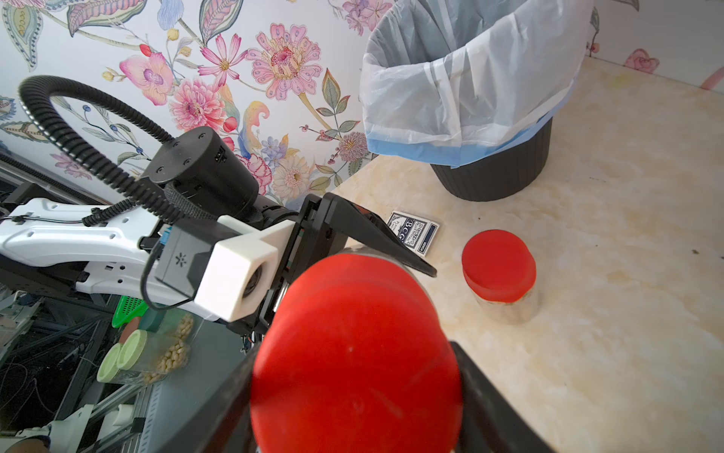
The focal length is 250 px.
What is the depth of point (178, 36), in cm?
47.7
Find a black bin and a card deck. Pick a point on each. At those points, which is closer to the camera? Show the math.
Black bin: at (489, 173), depth ≈ 38.1 cm
Card deck: at (413, 233), depth ≈ 47.7 cm
Depths: 38.1 < 47.7
Closer: black bin
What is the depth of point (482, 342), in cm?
34.8
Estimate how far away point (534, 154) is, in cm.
37.2
